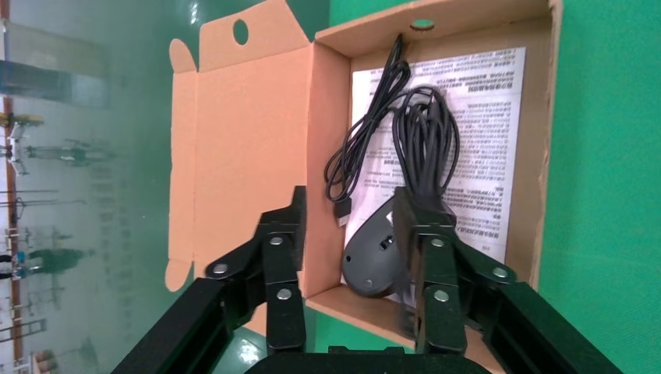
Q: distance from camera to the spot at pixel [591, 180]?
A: 20.2 centimeters
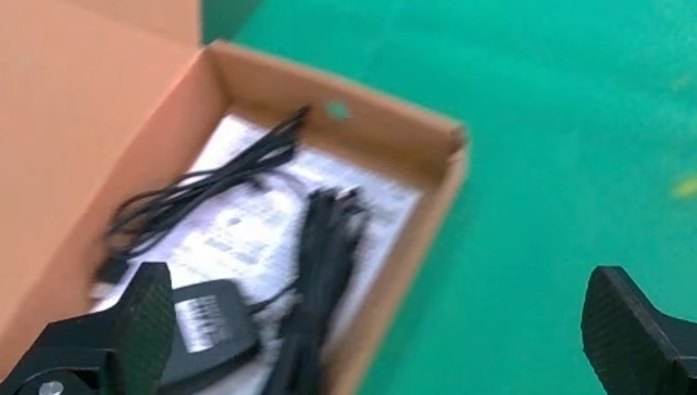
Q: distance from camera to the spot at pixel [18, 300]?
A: 33.8 centimeters
